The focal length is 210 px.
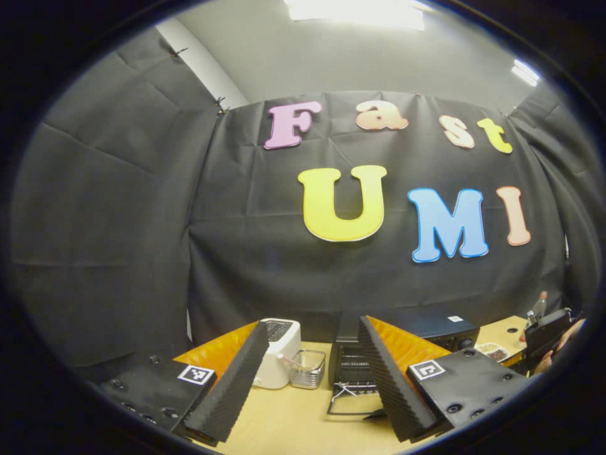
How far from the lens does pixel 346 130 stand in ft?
2.759

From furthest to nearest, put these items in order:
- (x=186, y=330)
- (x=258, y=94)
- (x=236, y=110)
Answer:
1. (x=258, y=94)
2. (x=236, y=110)
3. (x=186, y=330)

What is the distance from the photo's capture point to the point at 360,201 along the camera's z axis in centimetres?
74.0

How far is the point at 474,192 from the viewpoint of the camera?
63.0 centimetres

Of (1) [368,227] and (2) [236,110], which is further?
(2) [236,110]

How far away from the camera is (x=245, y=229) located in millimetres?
791

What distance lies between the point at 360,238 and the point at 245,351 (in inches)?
25.17

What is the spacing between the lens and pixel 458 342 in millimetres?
273

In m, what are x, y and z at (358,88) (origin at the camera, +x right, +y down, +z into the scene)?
(0.650, -1.880, 1.795)

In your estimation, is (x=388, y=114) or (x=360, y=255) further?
(x=388, y=114)

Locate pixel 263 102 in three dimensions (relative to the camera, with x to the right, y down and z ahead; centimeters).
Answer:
(-25.4, -90.9, 103.9)

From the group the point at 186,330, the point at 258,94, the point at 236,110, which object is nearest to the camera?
the point at 186,330

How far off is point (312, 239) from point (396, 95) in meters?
1.099

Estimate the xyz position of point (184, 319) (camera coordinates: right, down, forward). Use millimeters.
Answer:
(-491, 424, 646)

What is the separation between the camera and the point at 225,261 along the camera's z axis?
77.8cm

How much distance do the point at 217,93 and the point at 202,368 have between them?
2359 millimetres

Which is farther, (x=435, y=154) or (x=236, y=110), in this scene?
(x=236, y=110)

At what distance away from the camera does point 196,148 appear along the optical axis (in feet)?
2.856

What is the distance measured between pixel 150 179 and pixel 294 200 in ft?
1.947

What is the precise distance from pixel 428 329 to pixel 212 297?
0.799 m

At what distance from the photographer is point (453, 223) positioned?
2.067 feet

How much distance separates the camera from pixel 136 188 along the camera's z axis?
531mm

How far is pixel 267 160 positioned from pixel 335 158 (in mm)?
306
